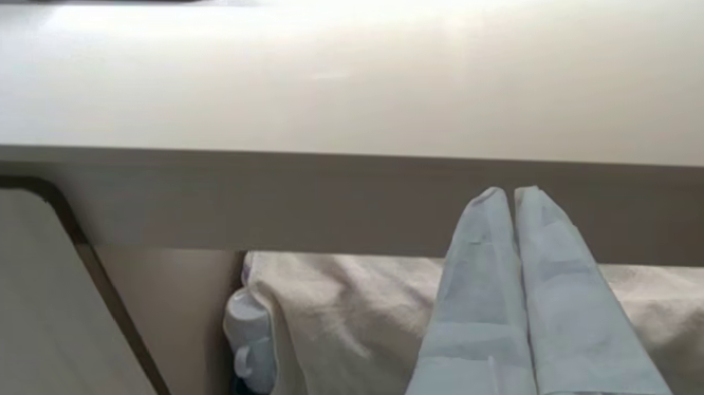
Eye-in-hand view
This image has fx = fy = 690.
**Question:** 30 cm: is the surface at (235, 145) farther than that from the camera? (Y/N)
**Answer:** Y

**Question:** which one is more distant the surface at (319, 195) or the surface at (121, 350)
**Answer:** the surface at (121, 350)

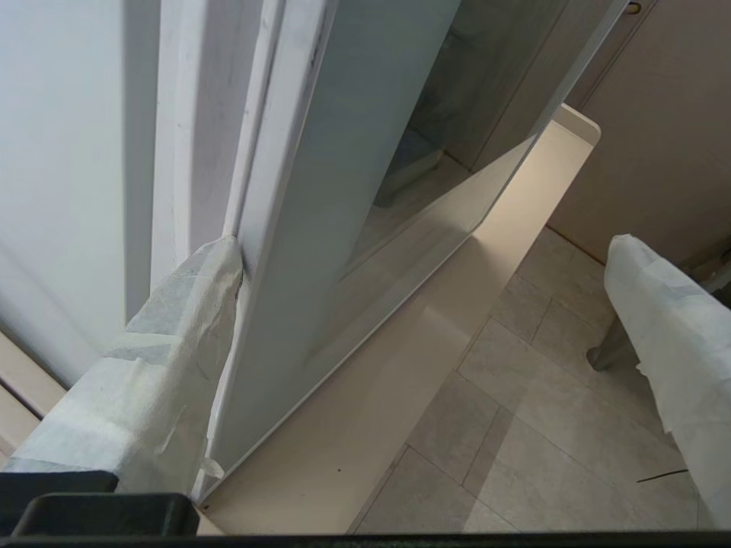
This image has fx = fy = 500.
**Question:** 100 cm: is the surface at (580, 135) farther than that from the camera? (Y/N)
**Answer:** N

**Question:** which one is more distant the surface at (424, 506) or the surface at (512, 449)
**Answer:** the surface at (512, 449)

